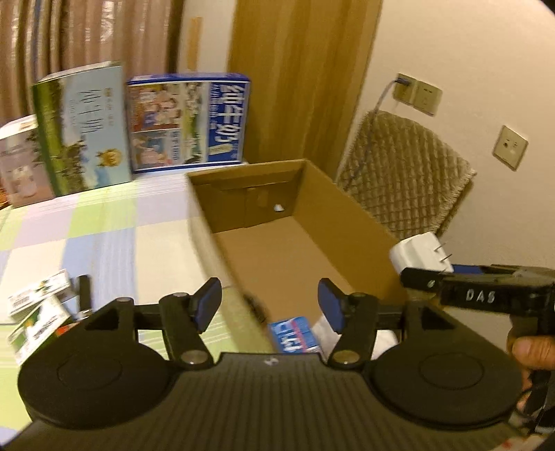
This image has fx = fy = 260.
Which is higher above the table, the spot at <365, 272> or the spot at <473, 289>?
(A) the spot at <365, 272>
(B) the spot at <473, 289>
B
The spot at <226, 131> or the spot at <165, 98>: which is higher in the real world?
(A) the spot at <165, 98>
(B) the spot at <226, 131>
A
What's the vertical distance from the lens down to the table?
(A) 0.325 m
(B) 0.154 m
A
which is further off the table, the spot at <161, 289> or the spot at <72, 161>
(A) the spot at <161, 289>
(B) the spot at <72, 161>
B
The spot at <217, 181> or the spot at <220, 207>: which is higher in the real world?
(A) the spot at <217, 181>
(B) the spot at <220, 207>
A
